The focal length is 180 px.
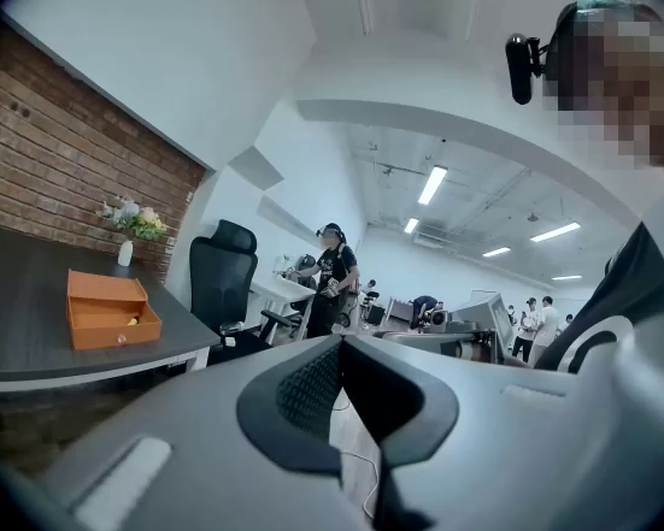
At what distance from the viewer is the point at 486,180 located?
231.5 centimetres

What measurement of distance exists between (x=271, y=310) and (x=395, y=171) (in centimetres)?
313.5

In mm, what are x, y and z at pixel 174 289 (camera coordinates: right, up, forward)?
(-971, -163, 933)

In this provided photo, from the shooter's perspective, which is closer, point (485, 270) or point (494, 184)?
point (494, 184)

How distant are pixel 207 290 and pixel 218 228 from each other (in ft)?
1.210

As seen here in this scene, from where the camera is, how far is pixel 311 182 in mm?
1981

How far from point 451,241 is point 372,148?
3.720 m

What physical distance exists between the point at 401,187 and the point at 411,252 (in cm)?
229.5

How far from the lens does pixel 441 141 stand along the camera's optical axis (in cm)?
200.0

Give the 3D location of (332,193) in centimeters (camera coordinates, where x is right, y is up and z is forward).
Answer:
(-0.5, 108.0, 258.9)

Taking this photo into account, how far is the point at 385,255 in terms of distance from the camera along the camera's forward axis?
5.300m

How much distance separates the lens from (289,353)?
0.086 meters

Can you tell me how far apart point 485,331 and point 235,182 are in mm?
1335

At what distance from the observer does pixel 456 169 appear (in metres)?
2.410

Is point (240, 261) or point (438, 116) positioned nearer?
point (438, 116)

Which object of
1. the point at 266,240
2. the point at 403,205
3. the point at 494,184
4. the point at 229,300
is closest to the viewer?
the point at 229,300

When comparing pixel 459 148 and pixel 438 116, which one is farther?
pixel 459 148

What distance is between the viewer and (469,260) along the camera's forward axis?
476.4 centimetres

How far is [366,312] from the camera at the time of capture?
456.5 centimetres

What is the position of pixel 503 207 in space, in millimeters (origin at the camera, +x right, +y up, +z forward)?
(3469, 1124, 2724)

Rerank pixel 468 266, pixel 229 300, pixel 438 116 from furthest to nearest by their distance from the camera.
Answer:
pixel 468 266, pixel 229 300, pixel 438 116

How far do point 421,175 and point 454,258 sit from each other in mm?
3269

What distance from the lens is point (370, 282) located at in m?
5.212
